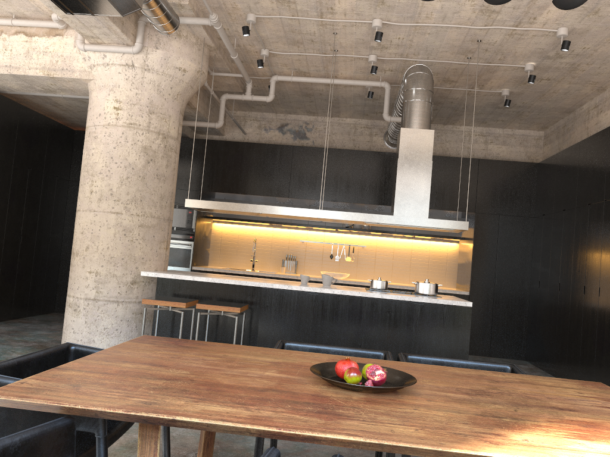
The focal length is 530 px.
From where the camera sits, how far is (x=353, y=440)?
4.93 ft

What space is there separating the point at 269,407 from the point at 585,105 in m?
7.51

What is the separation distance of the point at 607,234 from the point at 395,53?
3.16m

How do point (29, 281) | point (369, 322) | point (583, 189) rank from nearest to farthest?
point (369, 322)
point (583, 189)
point (29, 281)

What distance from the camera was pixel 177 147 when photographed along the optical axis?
20.5ft

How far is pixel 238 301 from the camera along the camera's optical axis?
5.92 metres

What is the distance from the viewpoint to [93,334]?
564cm

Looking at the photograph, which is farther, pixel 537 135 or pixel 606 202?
pixel 537 135

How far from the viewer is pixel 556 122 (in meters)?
8.55

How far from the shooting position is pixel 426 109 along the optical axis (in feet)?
19.3

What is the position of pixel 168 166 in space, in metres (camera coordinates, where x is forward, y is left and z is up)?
(6.08, 1.57, 0.71)

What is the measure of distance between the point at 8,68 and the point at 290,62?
3329mm

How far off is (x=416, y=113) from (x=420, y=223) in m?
1.24

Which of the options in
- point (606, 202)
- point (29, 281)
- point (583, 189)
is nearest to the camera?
point (606, 202)

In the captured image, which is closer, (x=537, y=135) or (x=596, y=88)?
(x=596, y=88)

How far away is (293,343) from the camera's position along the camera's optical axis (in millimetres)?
3215

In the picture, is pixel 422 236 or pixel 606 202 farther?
pixel 422 236

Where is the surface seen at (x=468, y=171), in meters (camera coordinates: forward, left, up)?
(8.19, -2.53, 0.88)

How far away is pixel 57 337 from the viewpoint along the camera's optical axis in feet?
21.4

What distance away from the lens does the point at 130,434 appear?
136 inches

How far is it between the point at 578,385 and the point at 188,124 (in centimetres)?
602

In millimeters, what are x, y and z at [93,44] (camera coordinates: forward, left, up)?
(5505, 2201, 1915)

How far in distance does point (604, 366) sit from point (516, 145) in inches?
183
